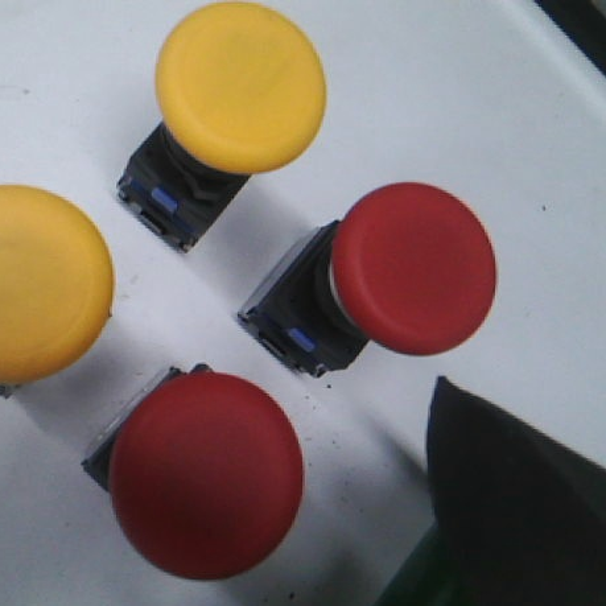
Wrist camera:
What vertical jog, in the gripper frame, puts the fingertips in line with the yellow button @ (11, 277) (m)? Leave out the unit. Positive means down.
-0.031
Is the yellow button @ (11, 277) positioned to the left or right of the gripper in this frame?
left
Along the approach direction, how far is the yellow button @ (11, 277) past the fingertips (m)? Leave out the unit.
0.019
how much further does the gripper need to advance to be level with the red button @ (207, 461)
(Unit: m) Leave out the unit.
0.008
